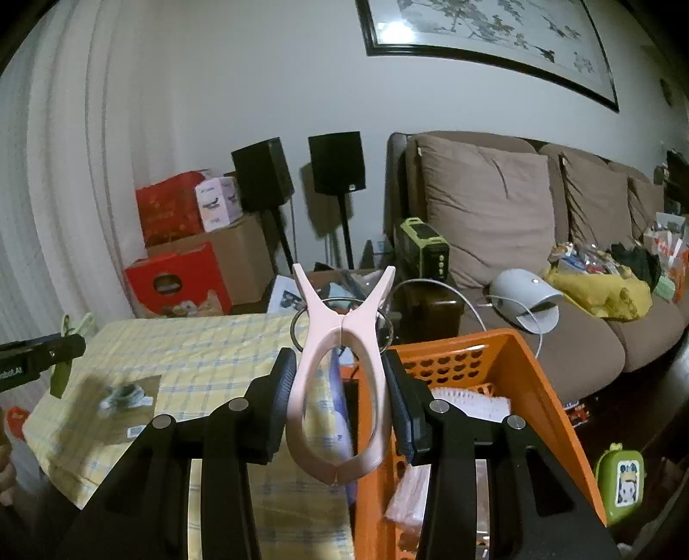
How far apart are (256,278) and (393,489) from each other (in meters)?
0.742

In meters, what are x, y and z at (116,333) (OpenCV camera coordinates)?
(-0.488, 0.106, 0.430)

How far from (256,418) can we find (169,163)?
1.229 m

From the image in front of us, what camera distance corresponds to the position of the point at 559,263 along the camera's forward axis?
0.650 meters

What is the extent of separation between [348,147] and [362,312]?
854 millimetres

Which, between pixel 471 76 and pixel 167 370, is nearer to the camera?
pixel 167 370

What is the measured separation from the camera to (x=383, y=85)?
0.852m

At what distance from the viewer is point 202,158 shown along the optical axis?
0.990 meters

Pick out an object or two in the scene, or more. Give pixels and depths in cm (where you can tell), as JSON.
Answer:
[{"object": "cluttered sofa", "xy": [574, 352]}, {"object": "pink clothes clip", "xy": [340, 379]}, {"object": "orange basket", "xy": [534, 388], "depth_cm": 24.7}]

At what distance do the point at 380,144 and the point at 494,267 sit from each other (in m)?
0.659

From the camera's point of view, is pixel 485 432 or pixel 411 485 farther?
pixel 411 485

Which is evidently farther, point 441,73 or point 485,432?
point 441,73

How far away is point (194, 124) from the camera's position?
91.0cm

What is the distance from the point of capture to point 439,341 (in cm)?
34.8

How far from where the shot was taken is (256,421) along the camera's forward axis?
73mm

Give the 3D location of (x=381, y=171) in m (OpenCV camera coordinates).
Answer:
(0.184, -0.476, 1.023)

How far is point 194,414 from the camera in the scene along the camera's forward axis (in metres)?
0.253

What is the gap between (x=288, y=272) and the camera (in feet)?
3.947
